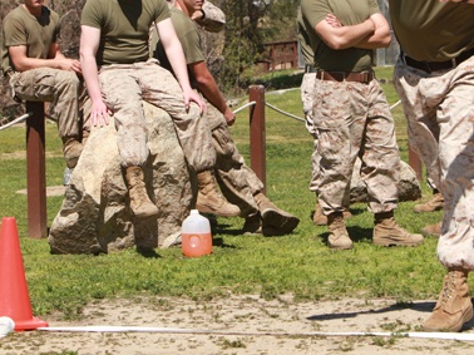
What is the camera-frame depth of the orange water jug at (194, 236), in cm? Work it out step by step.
Edge pixels: (196, 209), (197, 257)
Actual span across the line of sight: about 32.6 cm
Apparent span = sqrt((197 - 196)^2 + (257 - 209)^2) = 48 px
Focal length: about 1340 px
Distance from the camera = focal length * actual span / apparent span = 1340 * 32.6 / 48 = 910.1 cm
